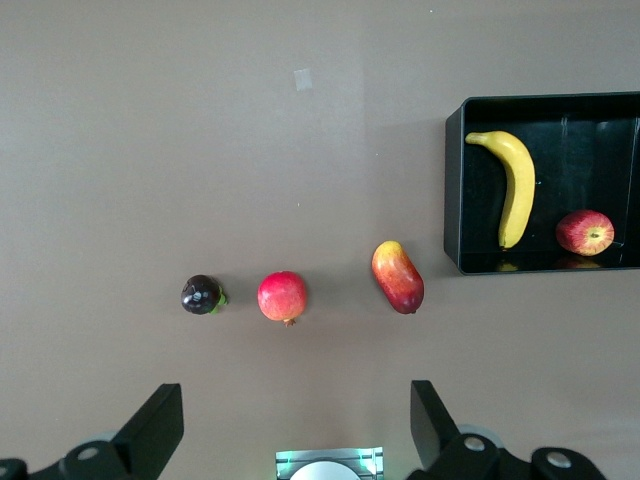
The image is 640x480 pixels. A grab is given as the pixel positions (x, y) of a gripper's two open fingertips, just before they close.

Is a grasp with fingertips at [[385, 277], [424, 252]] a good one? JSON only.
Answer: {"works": false, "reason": "finger_hits_object"}

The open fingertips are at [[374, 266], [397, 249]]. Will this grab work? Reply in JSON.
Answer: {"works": false, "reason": "too_narrow"}

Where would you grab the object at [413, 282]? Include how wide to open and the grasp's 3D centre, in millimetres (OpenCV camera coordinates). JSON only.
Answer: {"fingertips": [[375, 289], [420, 265]], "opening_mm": 82, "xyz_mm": [119, 53, 621]}

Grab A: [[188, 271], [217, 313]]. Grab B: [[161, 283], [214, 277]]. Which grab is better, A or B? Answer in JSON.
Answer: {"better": "A", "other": "slips"}

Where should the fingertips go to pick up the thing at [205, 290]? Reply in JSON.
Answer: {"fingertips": [[184, 275], [221, 310]]}

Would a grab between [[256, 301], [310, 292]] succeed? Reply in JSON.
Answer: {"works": true}

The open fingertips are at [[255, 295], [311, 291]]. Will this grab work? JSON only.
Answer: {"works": true}

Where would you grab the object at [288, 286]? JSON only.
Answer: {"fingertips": [[255, 286], [310, 303]]}

